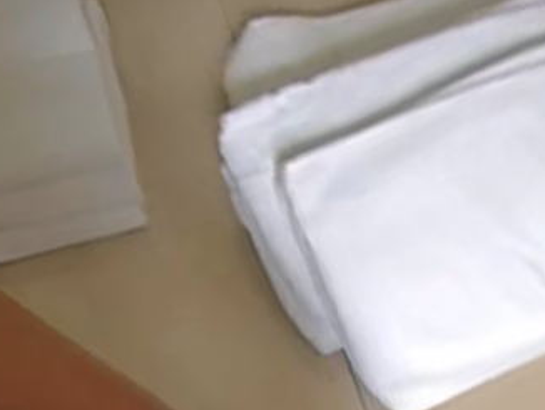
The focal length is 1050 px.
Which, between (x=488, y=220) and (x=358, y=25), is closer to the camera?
(x=488, y=220)

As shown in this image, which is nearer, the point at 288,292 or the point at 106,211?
the point at 288,292

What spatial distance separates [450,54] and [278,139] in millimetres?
146

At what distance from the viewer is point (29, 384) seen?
36.5 cm

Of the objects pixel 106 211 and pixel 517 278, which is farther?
pixel 106 211

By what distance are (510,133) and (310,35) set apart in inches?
9.99

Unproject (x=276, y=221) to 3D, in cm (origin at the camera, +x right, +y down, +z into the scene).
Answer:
(0.3, 1.2, 74.5)

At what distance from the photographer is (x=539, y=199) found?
29.10 inches

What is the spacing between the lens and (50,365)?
1.213ft

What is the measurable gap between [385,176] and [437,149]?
0.042m

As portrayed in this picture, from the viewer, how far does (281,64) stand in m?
0.927

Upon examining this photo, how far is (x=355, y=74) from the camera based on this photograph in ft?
2.580

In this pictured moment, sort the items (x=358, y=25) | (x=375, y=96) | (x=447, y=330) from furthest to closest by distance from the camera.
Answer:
(x=358, y=25), (x=375, y=96), (x=447, y=330)

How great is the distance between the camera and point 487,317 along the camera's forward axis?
0.720 metres

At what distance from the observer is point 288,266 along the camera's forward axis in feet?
2.423

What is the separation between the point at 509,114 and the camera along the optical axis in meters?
0.745

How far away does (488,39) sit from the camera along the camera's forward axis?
79.2 centimetres

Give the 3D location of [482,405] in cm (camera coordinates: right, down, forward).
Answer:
(14.2, 13.6, 70.2)

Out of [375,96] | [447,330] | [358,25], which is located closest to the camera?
[447,330]

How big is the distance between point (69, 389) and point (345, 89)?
0.461 metres

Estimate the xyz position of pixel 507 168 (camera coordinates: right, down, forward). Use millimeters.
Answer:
(166, -26, 734)

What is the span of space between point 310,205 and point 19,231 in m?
0.256

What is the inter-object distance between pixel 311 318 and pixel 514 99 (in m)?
0.214
